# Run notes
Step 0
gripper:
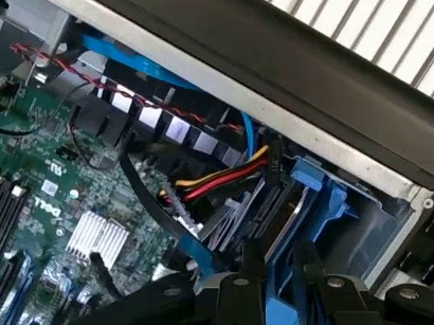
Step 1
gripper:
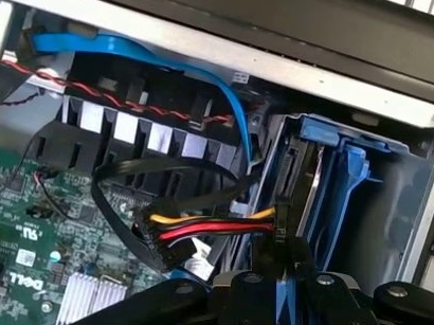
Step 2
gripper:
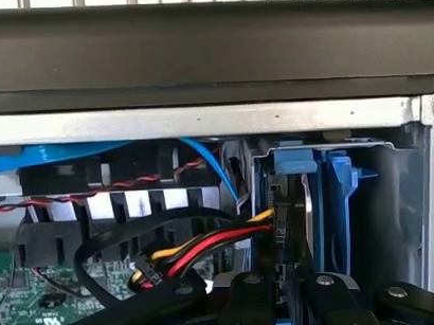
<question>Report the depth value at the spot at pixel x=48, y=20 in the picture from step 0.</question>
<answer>26.7 cm, roughly.</answer>
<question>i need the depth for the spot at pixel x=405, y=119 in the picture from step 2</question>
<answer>Its depth is about 15.1 cm.</answer>
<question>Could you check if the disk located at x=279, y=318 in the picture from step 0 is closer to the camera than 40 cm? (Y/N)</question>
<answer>Y</answer>
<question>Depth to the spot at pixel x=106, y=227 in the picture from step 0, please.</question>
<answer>I'd say 38.6 cm.</answer>
